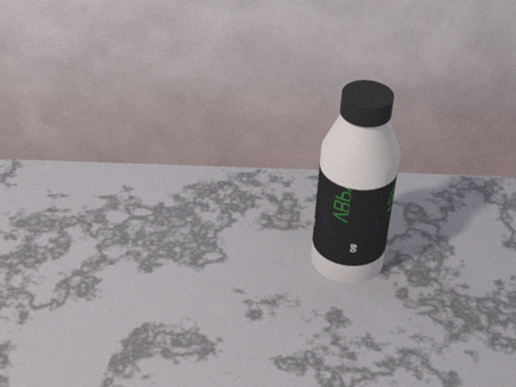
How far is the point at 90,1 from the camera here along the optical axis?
71.6cm

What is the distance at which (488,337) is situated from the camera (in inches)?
23.14

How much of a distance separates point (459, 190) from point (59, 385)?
317 mm

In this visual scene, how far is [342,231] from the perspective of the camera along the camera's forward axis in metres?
0.595

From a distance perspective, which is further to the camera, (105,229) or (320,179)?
(105,229)

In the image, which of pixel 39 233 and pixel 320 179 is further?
pixel 39 233

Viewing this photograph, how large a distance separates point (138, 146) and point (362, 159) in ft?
0.927

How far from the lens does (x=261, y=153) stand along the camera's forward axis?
800mm

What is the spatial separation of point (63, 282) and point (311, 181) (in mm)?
195

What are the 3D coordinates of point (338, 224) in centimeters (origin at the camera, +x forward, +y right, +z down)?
(59.3, 4.9, 1.9)

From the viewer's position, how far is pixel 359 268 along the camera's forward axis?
61.2cm

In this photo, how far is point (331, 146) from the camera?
1.875 ft

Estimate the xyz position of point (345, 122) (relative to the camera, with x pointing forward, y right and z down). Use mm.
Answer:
(563, 50, -41)

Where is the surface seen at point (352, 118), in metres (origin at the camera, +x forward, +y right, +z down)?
(0.555, 0.054, -0.043)

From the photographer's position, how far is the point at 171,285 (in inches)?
24.12

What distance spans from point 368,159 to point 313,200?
126 millimetres

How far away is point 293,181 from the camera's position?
0.700 metres

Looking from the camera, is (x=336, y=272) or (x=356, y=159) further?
(x=336, y=272)

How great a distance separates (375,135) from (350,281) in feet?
0.351

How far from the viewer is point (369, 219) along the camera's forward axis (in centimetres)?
58.8

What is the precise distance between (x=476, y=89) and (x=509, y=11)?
0.069m
